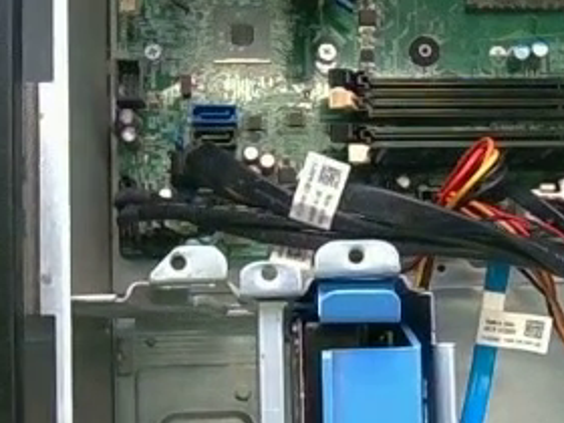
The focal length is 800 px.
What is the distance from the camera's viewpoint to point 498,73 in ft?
1.040

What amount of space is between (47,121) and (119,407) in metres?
0.179

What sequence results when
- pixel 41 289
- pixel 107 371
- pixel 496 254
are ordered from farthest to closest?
pixel 107 371
pixel 496 254
pixel 41 289

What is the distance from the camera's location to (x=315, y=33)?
319mm

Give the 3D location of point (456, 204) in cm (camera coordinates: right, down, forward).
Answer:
(5.5, -0.2, 25.1)

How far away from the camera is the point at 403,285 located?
169 mm

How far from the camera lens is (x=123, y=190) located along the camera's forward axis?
0.297 m

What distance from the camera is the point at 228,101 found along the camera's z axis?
12.35 inches

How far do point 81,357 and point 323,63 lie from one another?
144mm

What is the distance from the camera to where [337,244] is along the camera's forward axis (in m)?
0.167

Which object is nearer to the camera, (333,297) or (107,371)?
(333,297)

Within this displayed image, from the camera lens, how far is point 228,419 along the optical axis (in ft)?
1.016

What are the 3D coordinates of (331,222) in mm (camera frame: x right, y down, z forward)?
(15, 3, 237)

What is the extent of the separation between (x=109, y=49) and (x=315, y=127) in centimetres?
8.3

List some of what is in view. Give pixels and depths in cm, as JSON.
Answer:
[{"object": "disk", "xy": [369, 391], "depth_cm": 16.0}]

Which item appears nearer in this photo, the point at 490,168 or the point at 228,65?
the point at 490,168

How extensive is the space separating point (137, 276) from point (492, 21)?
0.565ft

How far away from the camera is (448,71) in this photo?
31.7 cm
